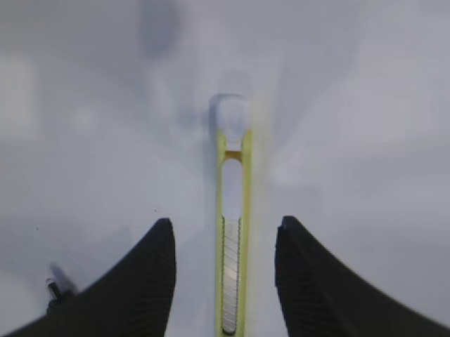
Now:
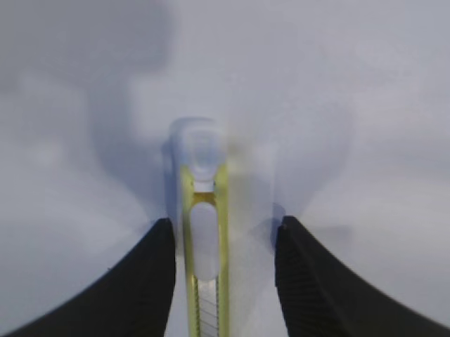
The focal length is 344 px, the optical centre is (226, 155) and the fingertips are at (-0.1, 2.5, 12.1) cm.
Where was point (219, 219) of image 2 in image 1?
[244, 174]
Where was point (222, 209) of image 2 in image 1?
[246, 168]
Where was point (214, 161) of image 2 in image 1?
[242, 126]
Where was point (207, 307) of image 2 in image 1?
[230, 244]
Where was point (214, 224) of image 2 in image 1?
[239, 176]
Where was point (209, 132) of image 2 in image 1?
[240, 104]
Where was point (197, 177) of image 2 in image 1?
[229, 139]
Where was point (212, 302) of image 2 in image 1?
[234, 240]
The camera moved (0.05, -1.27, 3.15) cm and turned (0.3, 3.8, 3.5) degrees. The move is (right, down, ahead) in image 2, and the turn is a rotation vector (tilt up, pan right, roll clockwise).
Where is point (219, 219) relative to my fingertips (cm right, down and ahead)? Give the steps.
Same point in image 1: (244, 174)
Lens distortion: small
Corrected for the turn = (244, 174) rotated by (-0.3, -3.8, -3.5) degrees = (222, 175)
Disparity in y = 175 - 219 = -44 px
Pixels from centre = 175 - 155 = 20 px
Depth = (focal length * move down - pixels from centre * move ahead) / disparity = (344 * (-1.27) - 20 * 3.15) / (-44) = (-436.88 - 63) / (-44) = -499.88 / (-44) = 11.4 cm
Right of the camera = (x - centre x) * depth / focal length = (219 - 226) * 11.4 / 344 = -0.2 cm
Down from the camera = (y - centre y) * depth / focal length = (219 - 155) * 11.4 / 344 = 2.1 cm
Offset = (right, down, depth) - fingertips = (-0.2, 2.1, 11.4) - (-0.1, 2.5, 12.1) = (-0.1, -0.4, -0.7) cm
Between the fingers? yes
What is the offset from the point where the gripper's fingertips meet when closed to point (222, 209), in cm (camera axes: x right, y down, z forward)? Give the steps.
Same point in image 1: (246, 168)
Lens distortion: small
Corrected for the turn = (246, 168) rotated by (-0.3, -3.8, -3.5) degrees = (224, 169)
Disparity in y = 169 - 209 = -40 px
Pixels from centre = 169 - 155 = 14 px
Depth = (focal length * move down - pixels from centre * move ahead) / disparity = (344 * (-1.27) - 14 * 3.15) / (-40) = (-436.88 - 44.1) / (-40) = -480.98 / (-40) = 12.0 cm
Right of the camera = (x - centre x) * depth / focal length = (222 - 226) * 12.0 / 344 = -0.1 cm
Down from the camera = (y - centre y) * depth / focal length = (209 - 155) * 12.0 / 344 = 1.9 cm
Offset = (right, down, depth) - fingertips = (-0.1, 1.9, 12.0) - (-0.1, 2.5, 12.1) = (0.0, -0.6, -0.1) cm
Between the fingers? yes
